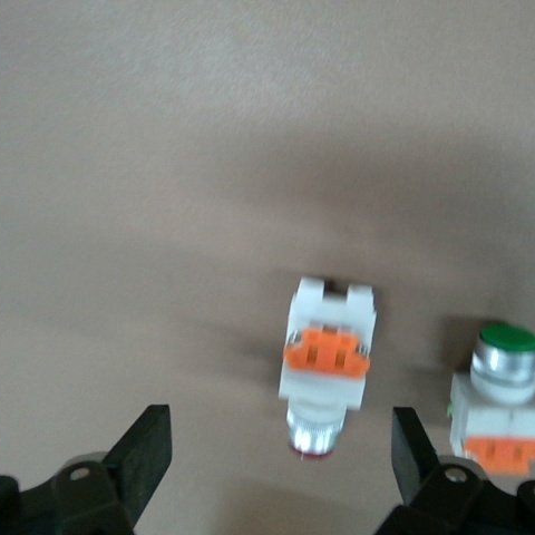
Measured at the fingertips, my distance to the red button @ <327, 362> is 37 millimetres.
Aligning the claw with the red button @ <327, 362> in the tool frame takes 19 millimetres right and 21 millimetres up.
